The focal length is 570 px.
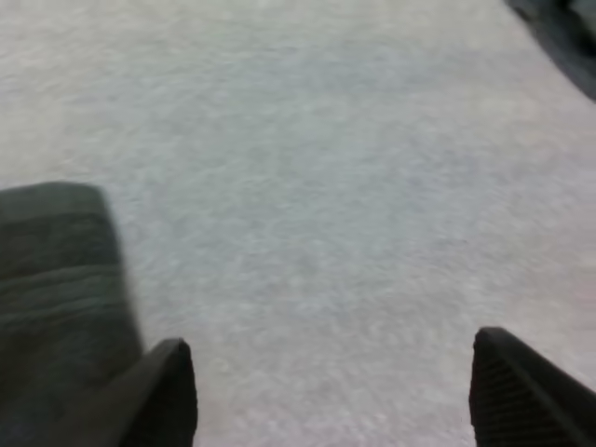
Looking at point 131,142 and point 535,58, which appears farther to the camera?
point 535,58

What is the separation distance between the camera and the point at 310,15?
0.440m

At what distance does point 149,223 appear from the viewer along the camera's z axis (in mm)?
356

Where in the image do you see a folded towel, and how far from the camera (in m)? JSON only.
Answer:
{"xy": [56, 280], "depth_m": 0.304}

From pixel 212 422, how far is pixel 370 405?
0.096 metres

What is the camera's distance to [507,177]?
1.419 feet

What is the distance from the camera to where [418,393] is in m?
0.360

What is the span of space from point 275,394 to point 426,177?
19.0 cm

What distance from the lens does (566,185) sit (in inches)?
17.41

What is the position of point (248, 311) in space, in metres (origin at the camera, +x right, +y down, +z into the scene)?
(-0.039, 0.048, 0.353)

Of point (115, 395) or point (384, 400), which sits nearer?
point (115, 395)

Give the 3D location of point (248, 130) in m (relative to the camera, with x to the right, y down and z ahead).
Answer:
(-0.043, -0.072, 0.395)

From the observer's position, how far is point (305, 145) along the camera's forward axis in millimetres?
402

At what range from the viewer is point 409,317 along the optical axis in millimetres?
376

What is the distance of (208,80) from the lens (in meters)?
0.401

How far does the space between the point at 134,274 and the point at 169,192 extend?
0.058 metres

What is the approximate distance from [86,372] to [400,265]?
20.6 centimetres

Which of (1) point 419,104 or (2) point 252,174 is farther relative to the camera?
(1) point 419,104
